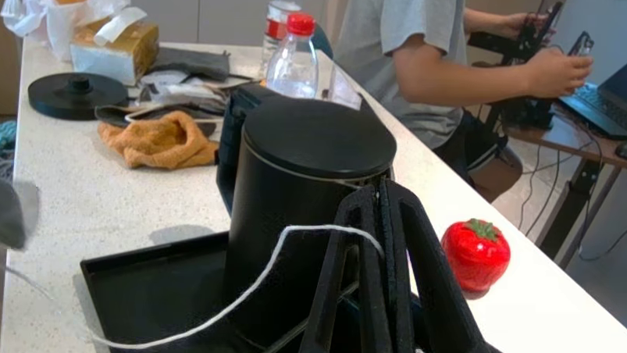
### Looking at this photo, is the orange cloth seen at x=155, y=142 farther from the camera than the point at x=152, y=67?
No

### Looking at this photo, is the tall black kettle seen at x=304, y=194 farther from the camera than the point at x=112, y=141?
No

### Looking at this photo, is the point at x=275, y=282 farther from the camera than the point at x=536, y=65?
No

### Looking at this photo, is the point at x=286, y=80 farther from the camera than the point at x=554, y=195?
No

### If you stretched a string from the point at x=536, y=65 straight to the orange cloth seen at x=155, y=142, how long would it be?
roughly 784 mm

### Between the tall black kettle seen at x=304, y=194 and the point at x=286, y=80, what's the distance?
My estimate is 307 mm.

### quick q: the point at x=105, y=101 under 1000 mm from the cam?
Yes

